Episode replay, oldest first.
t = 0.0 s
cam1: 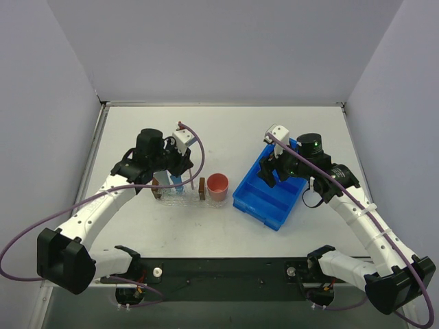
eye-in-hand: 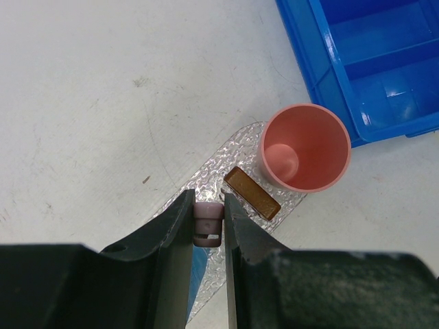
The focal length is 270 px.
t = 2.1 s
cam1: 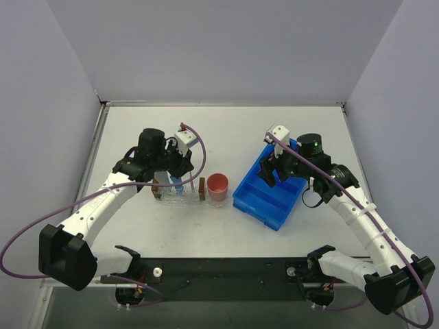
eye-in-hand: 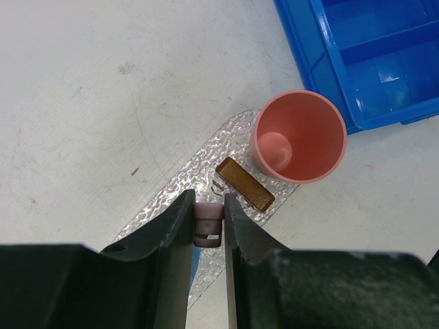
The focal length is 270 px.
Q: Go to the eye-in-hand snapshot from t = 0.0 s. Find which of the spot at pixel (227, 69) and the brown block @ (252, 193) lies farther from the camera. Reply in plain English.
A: The spot at pixel (227, 69) sits farther back.
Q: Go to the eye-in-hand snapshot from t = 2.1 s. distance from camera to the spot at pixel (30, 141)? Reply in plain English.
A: About 32.3 cm from the camera.
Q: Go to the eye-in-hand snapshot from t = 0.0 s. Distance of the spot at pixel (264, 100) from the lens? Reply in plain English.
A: Somewhere near 35.2 cm.
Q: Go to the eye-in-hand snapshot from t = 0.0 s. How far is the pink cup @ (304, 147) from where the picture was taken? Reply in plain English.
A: Somewhere near 30.9 cm.
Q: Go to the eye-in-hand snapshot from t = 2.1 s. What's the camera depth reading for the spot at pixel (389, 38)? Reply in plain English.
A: The camera is 29.2 cm from the spot at pixel (389, 38).
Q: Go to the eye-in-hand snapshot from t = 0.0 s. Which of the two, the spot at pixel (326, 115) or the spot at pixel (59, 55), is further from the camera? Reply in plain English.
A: The spot at pixel (59, 55) is the farther one.
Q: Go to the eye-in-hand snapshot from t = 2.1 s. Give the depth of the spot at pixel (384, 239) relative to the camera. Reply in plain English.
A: Roughly 32.7 cm from the viewpoint.
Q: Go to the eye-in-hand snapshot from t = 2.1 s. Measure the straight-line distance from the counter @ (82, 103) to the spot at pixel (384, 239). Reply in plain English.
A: roughly 40.6 cm
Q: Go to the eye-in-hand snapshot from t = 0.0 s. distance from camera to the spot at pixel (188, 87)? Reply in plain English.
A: Close to 35.4 cm.
